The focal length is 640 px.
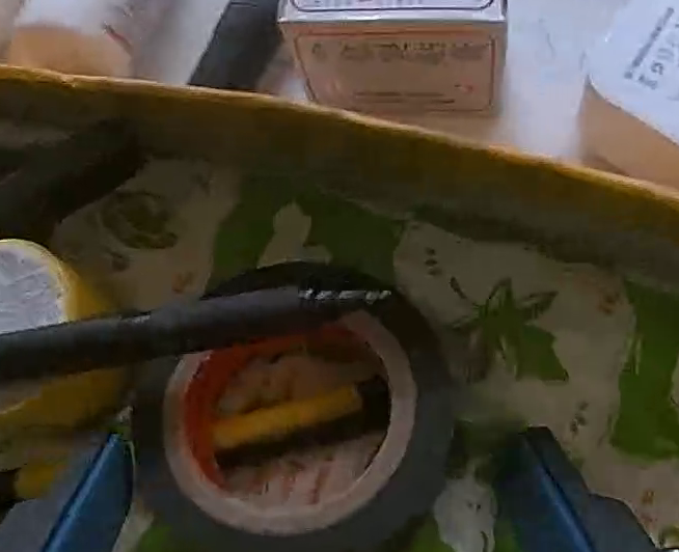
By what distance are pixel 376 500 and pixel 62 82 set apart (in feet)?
0.343

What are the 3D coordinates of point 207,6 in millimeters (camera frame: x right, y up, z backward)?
(-38, 77, -169)

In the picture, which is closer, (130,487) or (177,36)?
(130,487)

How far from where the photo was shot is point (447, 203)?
0.405 feet

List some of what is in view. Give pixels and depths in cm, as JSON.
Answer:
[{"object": "yellow-and-black pen", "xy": [293, 415], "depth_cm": 12.6}, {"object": "yellow-edged box", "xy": [428, 171], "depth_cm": 11.1}]

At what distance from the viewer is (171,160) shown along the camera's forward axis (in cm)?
15.4

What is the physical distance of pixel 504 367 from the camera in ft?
0.397

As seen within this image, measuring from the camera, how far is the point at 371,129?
0.332 ft

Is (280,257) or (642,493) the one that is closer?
(642,493)

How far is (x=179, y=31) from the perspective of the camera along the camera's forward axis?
0.167 m

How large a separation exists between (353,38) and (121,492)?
0.316 feet

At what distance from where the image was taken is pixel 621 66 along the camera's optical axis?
0.115 m

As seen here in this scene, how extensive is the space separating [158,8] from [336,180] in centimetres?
7.2

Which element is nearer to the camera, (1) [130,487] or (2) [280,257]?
(1) [130,487]

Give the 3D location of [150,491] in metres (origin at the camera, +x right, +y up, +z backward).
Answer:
(-0.035, -0.040, -0.111)

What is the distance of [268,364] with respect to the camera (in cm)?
13.4

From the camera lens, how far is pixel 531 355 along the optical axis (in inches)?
4.74

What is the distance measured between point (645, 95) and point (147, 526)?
5.39 inches
